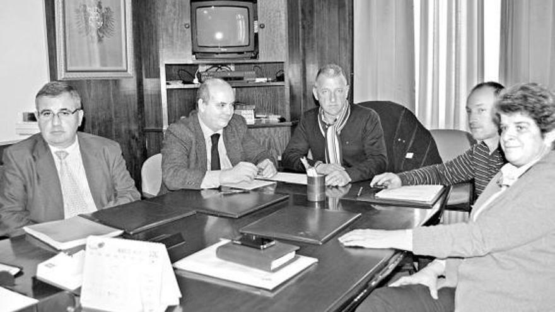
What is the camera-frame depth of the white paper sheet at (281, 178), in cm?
257.2
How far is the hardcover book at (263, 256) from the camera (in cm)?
133.5
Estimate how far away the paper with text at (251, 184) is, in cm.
237.7
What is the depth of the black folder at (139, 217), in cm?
185.4
